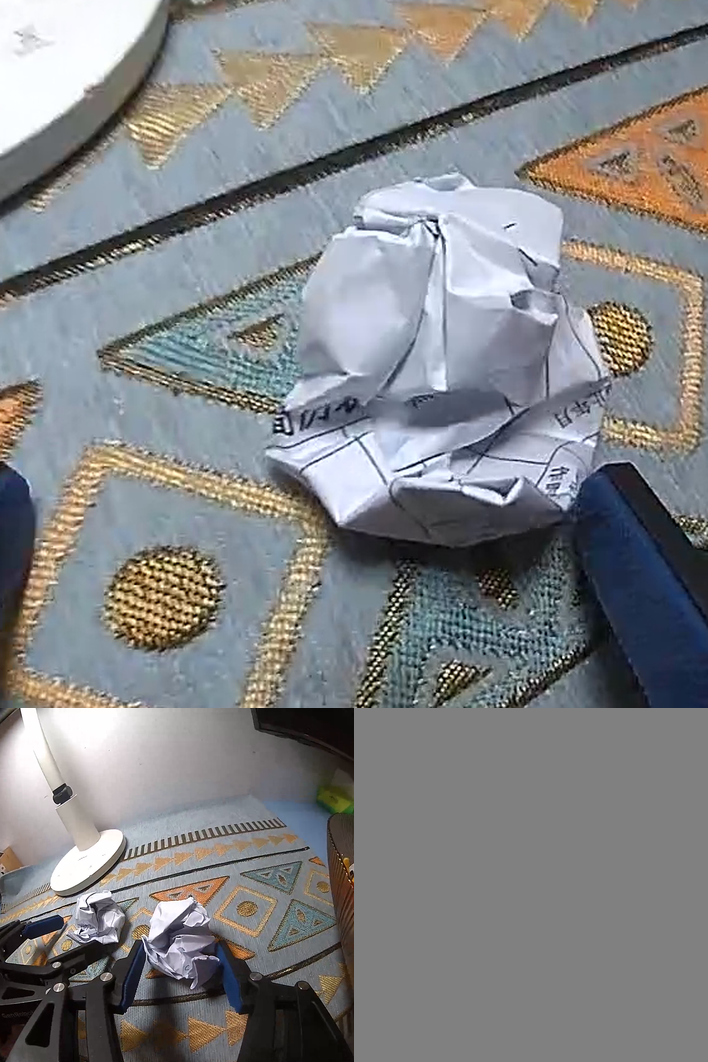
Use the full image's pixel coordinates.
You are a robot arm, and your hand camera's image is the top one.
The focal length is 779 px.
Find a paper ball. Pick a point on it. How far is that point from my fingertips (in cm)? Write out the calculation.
Where the fingertips would meet: at (296, 460), depth ≈ 13.1 cm
Paper ball: at (441, 365), depth ≈ 10.0 cm
Forward = object depth - fingertip depth = 10.0 - 13.1 = -3.1 cm
Right of the fingertips ≈ 1.9 cm
Down from the fingertips ≈ -2.1 cm
Distance = √(forward² + right² + down²) = √((-3.1)² + 1.9² + (-2.1)²) = 4.2 cm
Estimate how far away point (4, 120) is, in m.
0.139
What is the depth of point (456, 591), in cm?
11.4
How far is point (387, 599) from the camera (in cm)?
11.2
